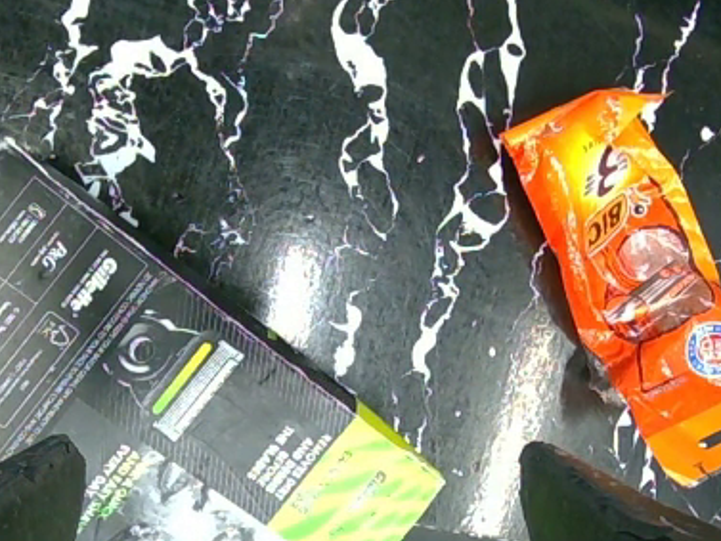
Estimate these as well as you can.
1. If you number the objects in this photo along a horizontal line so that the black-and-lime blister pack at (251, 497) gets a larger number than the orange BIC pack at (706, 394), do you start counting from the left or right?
right
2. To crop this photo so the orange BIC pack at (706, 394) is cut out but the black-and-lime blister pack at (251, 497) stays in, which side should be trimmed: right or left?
right
